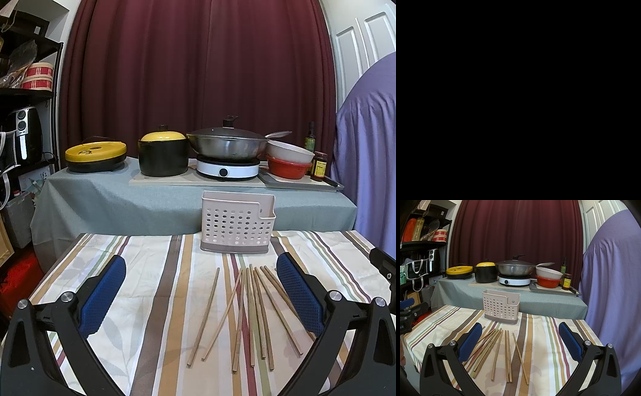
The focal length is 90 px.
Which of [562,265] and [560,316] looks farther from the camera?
[562,265]

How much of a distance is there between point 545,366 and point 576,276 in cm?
90.1

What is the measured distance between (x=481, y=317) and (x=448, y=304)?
488 mm

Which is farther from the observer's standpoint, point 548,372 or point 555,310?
point 555,310

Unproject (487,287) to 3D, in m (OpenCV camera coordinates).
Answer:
(-0.248, -0.071, 0.666)

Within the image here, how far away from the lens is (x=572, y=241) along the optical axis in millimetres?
715

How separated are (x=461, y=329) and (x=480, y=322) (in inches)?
4.43

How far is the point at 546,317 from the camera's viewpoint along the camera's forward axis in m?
0.531

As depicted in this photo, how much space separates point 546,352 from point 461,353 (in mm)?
318

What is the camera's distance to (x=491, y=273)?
2.381 feet

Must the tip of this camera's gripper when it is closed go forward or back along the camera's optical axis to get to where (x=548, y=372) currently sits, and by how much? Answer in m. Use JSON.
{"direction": "forward", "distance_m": 0.081}

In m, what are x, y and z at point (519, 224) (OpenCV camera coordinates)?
(-0.018, -0.822, 0.823)

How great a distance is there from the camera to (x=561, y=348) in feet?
0.994

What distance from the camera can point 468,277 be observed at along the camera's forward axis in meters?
0.827

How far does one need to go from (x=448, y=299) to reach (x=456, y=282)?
0.193 meters

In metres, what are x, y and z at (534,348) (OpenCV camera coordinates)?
(0.054, 0.195, 0.314)

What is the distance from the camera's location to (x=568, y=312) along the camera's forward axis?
0.567 metres

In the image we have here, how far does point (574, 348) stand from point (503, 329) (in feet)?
1.248

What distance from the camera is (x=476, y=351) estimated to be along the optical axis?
26.3 cm

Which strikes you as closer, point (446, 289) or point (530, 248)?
point (446, 289)

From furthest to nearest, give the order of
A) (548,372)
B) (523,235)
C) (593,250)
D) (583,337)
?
(523,235) > (593,250) > (583,337) > (548,372)

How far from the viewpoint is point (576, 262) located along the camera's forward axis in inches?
30.44

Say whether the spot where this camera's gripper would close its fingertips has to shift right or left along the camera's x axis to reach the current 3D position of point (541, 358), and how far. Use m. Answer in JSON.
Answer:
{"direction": "right", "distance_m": 0.071}

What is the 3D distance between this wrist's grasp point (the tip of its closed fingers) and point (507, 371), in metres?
0.207

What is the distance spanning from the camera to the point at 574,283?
86.0 cm

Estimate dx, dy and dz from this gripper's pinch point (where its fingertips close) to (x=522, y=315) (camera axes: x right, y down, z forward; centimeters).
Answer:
(1.4, 7.3, 43.2)

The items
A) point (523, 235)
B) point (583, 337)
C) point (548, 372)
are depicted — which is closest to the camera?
point (548, 372)
